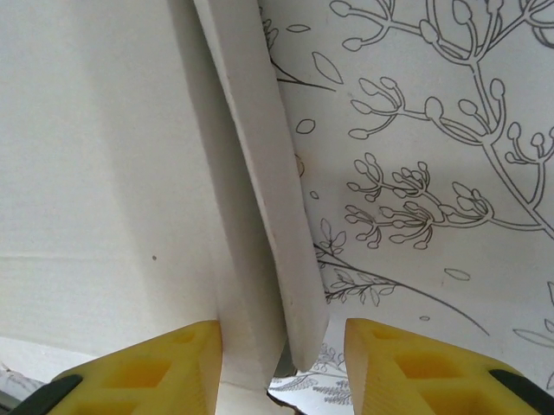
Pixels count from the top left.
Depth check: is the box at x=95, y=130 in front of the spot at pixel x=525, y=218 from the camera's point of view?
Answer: No.
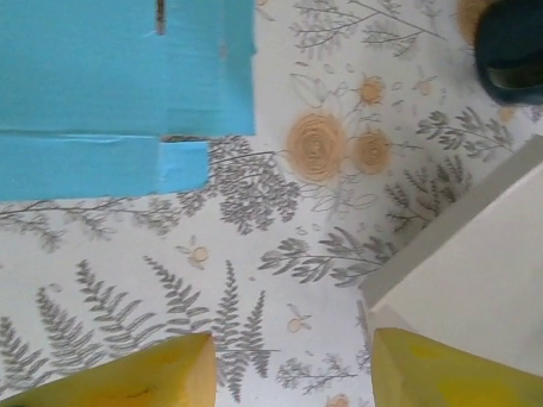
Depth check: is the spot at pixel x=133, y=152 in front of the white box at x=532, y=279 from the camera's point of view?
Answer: Yes.
